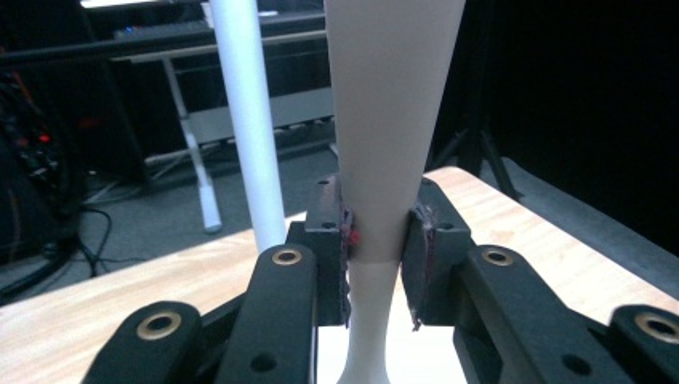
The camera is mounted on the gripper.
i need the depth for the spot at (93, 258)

About 4.4 ft

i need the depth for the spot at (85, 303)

About 1.4 ft

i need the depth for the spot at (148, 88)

About 6.0 ft

